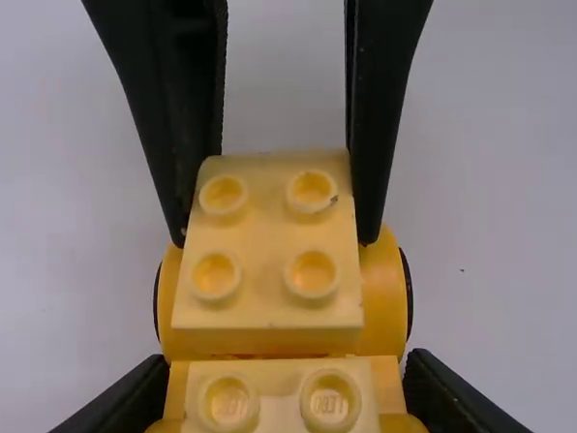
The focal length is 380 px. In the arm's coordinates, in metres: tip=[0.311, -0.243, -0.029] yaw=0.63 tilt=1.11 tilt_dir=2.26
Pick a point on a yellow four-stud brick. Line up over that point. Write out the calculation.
Yellow four-stud brick: at (269, 305)
Spot straight below the gripper: (288, 373)
Offset right in the picture ≈ 0.001 m
Offset up in the picture ≈ 0.001 m
Picture right, in the arm's axes = (cos(yaw), sin(yaw)) = (cos(0.63), sin(0.63)) = (0.808, 0.589)
Picture up, in the arm's axes = (-sin(yaw), cos(yaw)) = (-0.589, 0.808)
Move = offset right × picture right + offset up × picture up = 0.001 × (0.808, 0.589) + 0.001 × (-0.589, 0.808) = (0.000, 0.001) m
Target = tip + move = (0.311, -0.243) + (0.000, 0.001) = (0.311, -0.242) m
Length of the move = √(0.000² + 0.001²) = 0.001 m
Lined up to begin with (within 0.02 m)? 0.001 < 0.02, so yes
